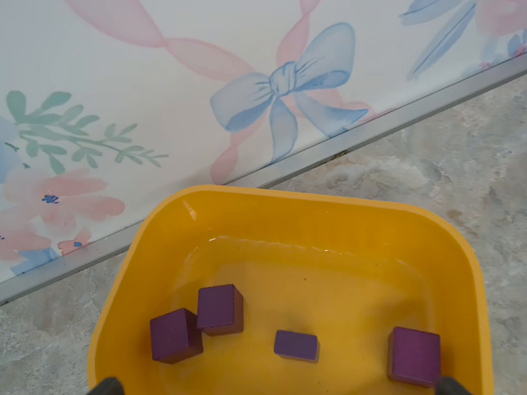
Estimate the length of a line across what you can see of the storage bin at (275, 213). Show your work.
Physical size: about 24.2 cm
Edge pixels: (98, 322), (492, 361)
Size in the image = sqrt((492 - 98)^2 + (361 - 322)^2) = 396 px
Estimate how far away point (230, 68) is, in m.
0.277
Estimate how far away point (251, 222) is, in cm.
28.5
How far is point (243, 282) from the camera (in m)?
0.286
